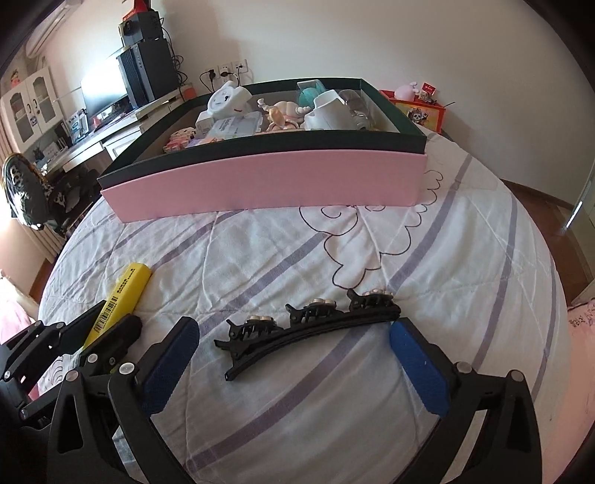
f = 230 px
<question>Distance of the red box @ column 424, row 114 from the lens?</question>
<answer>Estimated at 86.0 cm.</answer>
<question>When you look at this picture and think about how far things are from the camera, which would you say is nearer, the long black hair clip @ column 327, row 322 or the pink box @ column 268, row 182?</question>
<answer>The long black hair clip is nearer the lens.</answer>
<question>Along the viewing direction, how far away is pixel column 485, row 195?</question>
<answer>15.5 cm or so.</answer>
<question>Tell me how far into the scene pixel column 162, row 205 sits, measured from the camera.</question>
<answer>I'd estimate 17.1 cm.</answer>
